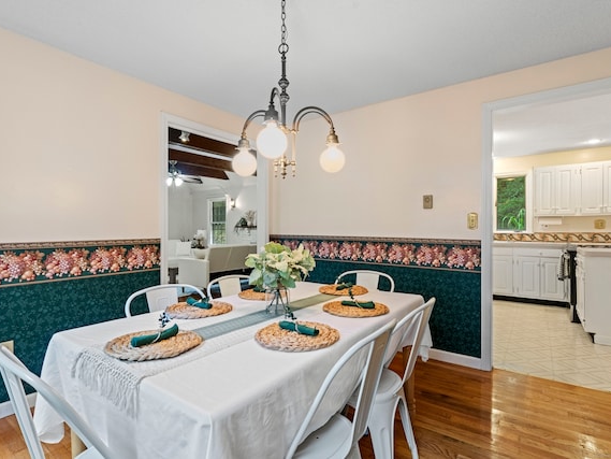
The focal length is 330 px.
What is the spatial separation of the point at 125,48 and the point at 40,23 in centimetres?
47

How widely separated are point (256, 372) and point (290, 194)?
310cm

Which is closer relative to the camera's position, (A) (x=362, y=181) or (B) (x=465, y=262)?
(B) (x=465, y=262)

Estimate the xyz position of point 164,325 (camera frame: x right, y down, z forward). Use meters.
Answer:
(-0.63, 0.43, 1.48)

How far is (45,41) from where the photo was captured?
2.21 meters

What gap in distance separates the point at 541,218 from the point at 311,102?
4278mm

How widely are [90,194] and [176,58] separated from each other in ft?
3.90

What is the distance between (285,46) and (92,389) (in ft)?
6.90

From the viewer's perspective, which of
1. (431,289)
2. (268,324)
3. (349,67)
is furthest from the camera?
(431,289)

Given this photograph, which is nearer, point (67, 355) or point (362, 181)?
point (67, 355)

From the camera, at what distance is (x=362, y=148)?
3.48 meters

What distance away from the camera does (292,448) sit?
1035 mm

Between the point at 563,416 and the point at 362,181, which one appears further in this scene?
the point at 362,181

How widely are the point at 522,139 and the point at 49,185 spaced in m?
5.16

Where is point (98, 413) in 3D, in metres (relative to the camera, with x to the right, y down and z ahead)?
(-0.70, 0.62, 1.12)

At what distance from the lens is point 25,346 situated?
2.14m

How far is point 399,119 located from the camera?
324 centimetres

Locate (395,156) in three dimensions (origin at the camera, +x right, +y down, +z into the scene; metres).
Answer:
(0.88, -0.71, 3.28)

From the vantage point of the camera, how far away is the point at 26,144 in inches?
85.0

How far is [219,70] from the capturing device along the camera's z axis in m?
2.62

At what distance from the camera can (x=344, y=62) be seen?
8.25 ft

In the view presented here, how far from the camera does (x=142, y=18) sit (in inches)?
77.7

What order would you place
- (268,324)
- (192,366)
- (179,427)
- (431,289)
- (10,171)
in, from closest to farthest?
(179,427) → (192,366) → (268,324) → (10,171) → (431,289)
